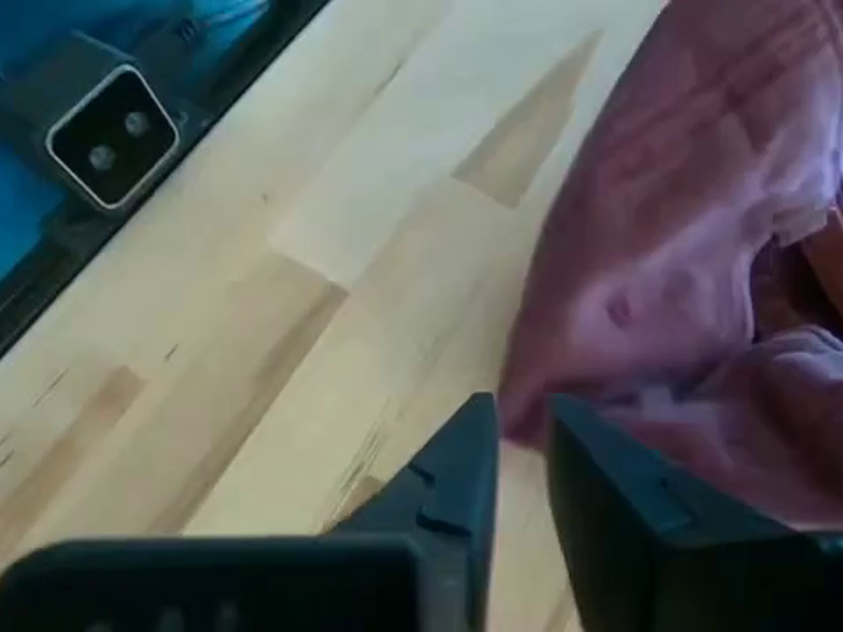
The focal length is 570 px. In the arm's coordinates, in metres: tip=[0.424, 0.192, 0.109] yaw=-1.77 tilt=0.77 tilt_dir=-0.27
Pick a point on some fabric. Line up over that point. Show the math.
Fabric: at (680, 313)
Going straight down, the gripper lands at: (481, 486)
Error right in the picture ~ 0.057 m
Error up in the picture ~ 0.045 m
Picture right, in the arm's axes = (cos(yaw), sin(yaw)) = (cos(-1.77), sin(-1.77)) = (-0.198, -0.980)
Picture up, in the arm's axes = (-sin(yaw), cos(yaw)) = (0.980, -0.198)
Move = error right * picture right + error up * picture up = 0.057 * (-0.198, -0.980) + 0.045 * (0.980, -0.198) = (0.033, -0.065) m
Target = tip + move = (0.424, 0.192) + (0.033, -0.065) = (0.457, 0.127) m
Length of the move = sqrt(0.033**2 + (-0.065)**2) = 0.073 m
Lined up before the move (within 0.02 m)? 0.073 >= 0.02, so no
